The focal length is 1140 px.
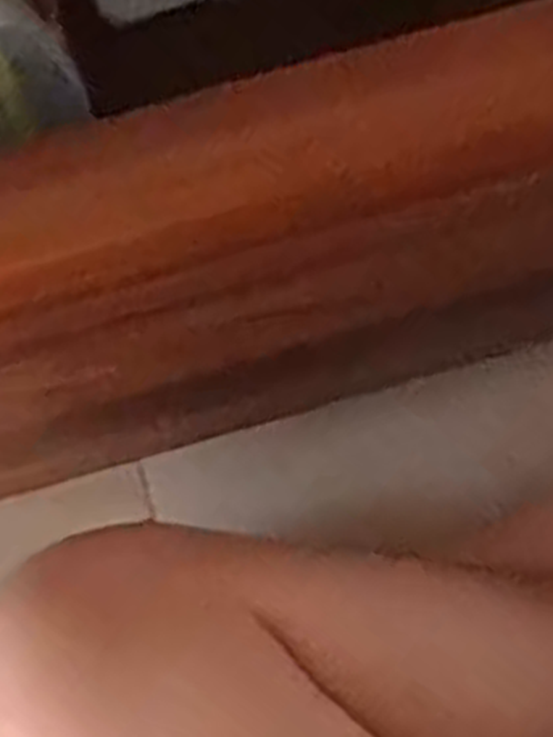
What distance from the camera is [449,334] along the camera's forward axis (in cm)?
57.3

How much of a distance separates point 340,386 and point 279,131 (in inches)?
9.11

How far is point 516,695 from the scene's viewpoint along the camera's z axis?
0.483m

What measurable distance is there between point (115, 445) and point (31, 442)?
0.052 m

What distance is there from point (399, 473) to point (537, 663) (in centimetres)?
17.0

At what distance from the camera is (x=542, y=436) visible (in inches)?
24.59

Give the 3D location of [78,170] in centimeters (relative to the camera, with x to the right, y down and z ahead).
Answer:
(-6.0, -5.9, 35.6)

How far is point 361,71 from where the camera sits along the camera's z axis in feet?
1.215

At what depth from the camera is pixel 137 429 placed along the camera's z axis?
1.845 feet

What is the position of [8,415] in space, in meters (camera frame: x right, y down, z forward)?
(-0.115, 0.021, 0.493)

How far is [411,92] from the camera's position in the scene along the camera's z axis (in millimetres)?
377

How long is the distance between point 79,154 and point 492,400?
0.333 meters

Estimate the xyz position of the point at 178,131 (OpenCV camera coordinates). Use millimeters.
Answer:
(-30, -72, 362)

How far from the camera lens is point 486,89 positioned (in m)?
0.381

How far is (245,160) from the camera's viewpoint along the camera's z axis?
372 millimetres

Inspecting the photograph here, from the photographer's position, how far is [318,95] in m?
0.369
